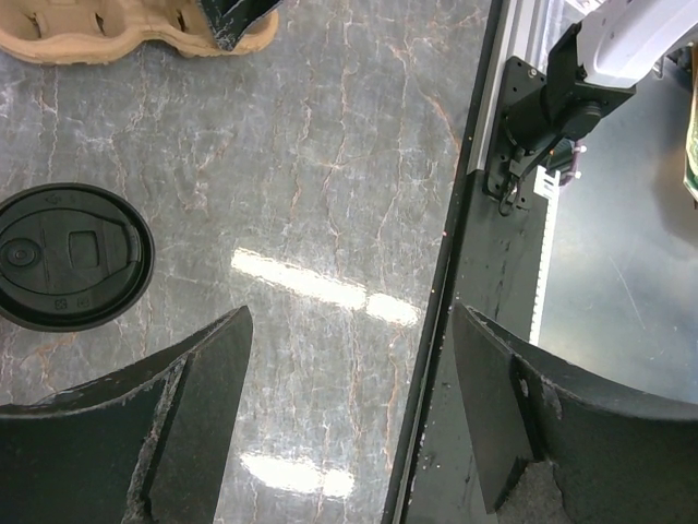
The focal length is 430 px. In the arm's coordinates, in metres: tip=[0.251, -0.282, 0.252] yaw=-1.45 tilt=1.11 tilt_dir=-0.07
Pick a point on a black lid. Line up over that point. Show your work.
Black lid: at (76, 245)
Spot straight below the gripper: (252, 336)
Gap right in the image ≈ -0.114 m
Gap up in the image ≈ 0.046 m
Image right, in the arm's axes = (cos(yaw), sin(yaw)) = (cos(-1.45), sin(-1.45)) = (0.121, -0.993)
Image up, in the arm's axes = (-sin(yaw), cos(yaw)) = (0.993, 0.121)
Move = gap right · image right + gap up · image up = -0.114 · (0.121, -0.993) + 0.046 · (0.993, 0.121) = (0.032, 0.119) m
New position = tip + move = (0.251, -0.282) + (0.032, 0.119) = (0.283, -0.163) m
Length of the move = √(0.032² + 0.119²) = 0.123 m
Lined up before the move (within 0.02 m)? 0.123 ≥ 0.02, so no
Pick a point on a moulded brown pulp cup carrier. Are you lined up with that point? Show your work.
Moulded brown pulp cup carrier: at (41, 32)
Spot straight below the gripper: (252, 336)
Gap right in the image ≈ -0.175 m
Gap up in the image ≈ 0.232 m
Image right, in the arm's axes = (cos(yaw), sin(yaw)) = (cos(-1.45), sin(-1.45)) = (0.121, -0.993)
Image up, in the arm's axes = (-sin(yaw), cos(yaw)) = (0.993, 0.121)
Move = gap right · image right + gap up · image up = -0.175 · (0.121, -0.993) + 0.232 · (0.993, 0.121) = (0.209, 0.202) m
New position = tip + move = (0.251, -0.282) + (0.209, 0.202) = (0.460, -0.080) m
Length of the move = √(0.209² + 0.202²) = 0.291 m
Lined up (within 0.02 m)? 0.291 ≥ 0.02, so no
